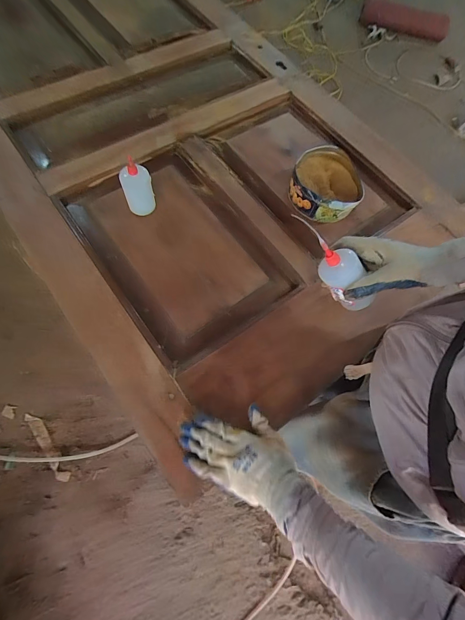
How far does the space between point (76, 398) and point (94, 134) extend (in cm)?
91.9

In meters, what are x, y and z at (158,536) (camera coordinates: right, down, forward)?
(-0.242, 0.743, 1.037)

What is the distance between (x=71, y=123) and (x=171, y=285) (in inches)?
18.18

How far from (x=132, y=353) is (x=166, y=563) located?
34.57 inches

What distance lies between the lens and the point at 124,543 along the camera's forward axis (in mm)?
1020

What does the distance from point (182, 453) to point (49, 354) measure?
3.319ft

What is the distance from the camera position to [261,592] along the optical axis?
39.38 inches

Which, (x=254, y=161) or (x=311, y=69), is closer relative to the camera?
(x=254, y=161)

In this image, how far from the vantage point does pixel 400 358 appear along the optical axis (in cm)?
38.6

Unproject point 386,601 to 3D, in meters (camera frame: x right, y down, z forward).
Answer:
(0.130, 0.247, 0.267)

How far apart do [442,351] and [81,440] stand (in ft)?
3.92

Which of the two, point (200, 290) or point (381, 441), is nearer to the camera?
point (381, 441)

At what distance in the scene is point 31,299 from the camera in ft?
4.28

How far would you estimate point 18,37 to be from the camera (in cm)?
82.9

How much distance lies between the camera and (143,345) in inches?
21.28

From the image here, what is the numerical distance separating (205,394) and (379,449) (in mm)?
257

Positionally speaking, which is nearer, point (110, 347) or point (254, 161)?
point (110, 347)

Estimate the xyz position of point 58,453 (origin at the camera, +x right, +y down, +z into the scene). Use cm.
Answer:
(-62.0, 50.9, 112.4)

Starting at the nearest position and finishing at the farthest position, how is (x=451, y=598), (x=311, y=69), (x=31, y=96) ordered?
(x=451, y=598)
(x=31, y=96)
(x=311, y=69)

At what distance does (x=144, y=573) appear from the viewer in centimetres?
99.6

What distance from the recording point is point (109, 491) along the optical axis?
107.6cm

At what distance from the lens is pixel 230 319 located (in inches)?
22.61

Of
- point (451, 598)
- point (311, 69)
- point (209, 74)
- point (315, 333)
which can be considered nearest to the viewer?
point (451, 598)
